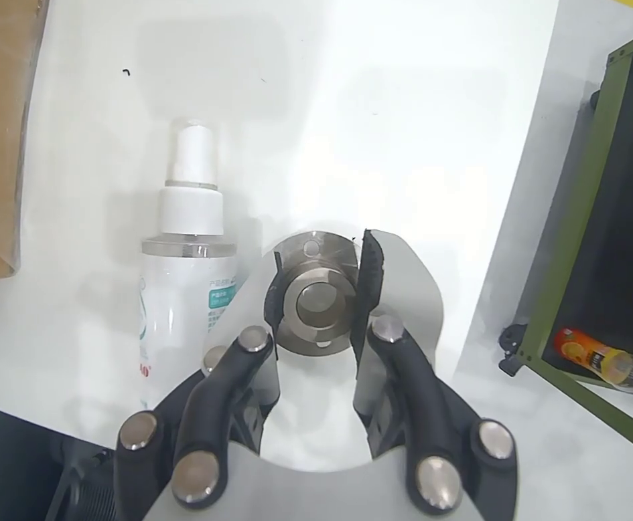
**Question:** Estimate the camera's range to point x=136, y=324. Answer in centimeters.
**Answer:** 16.6

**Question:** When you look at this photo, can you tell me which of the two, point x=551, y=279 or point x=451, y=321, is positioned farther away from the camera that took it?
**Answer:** point x=551, y=279

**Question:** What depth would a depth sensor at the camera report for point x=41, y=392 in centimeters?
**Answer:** 17.6

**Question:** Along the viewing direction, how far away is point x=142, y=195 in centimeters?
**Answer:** 15.8

